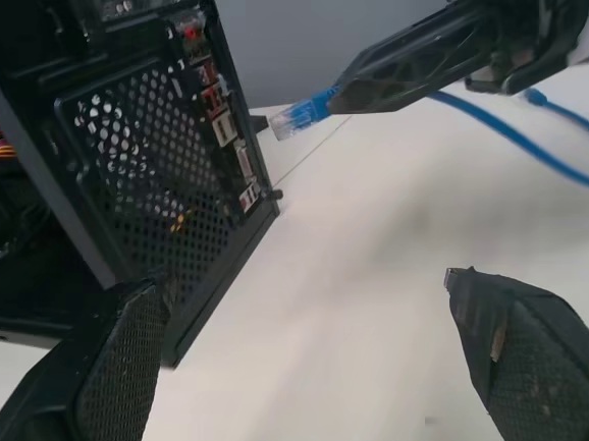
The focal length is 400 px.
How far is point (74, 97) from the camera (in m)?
0.188
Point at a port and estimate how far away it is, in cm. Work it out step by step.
Pixel: (222, 124)
Opposite edges: (219, 115), (230, 140)
Size in the image = √((230 - 219)² + (140 - 115)²) = 27 px
Real size ≈ 2.0 cm
Distance = focal length · real size / size in the image = 400 · 2.0 / 27 = 29.6 cm
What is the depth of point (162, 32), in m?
0.241
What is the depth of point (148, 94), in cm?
23.1
